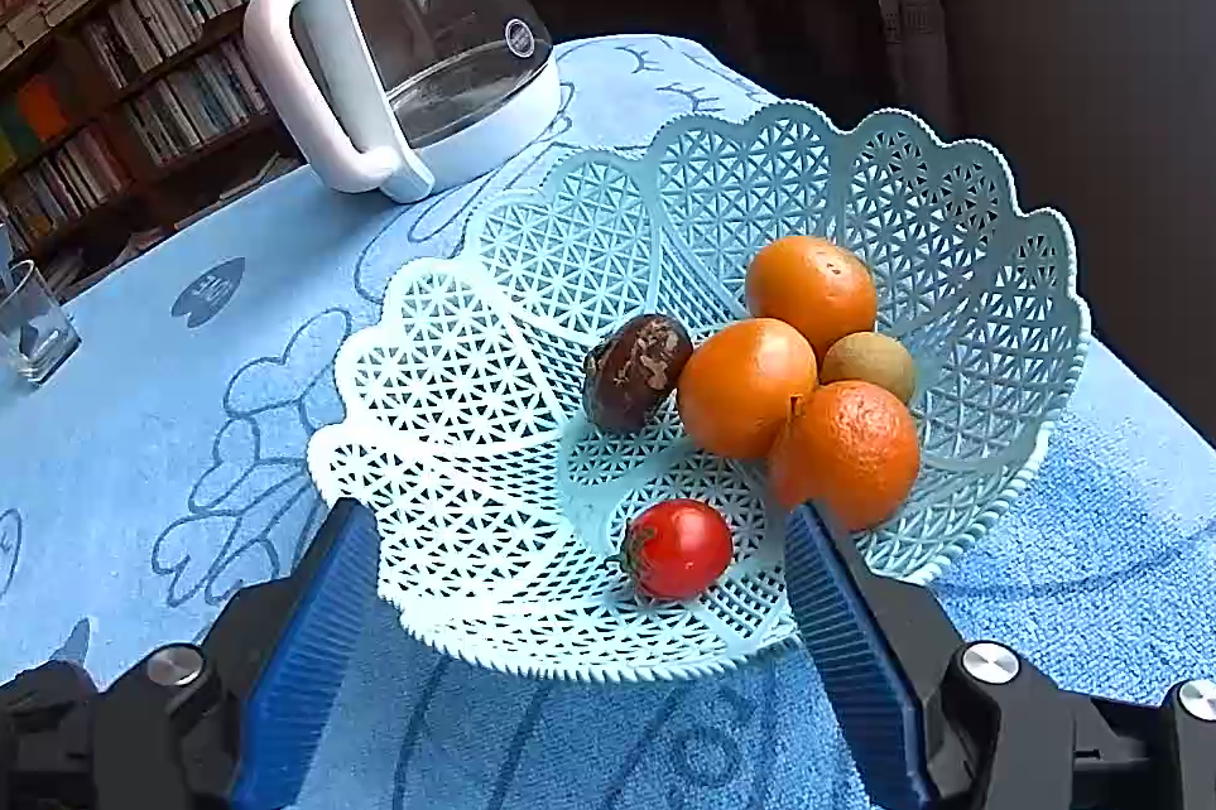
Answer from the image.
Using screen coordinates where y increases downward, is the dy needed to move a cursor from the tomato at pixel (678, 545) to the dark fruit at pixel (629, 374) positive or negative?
negative
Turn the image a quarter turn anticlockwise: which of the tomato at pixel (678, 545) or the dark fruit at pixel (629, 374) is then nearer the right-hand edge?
the tomato
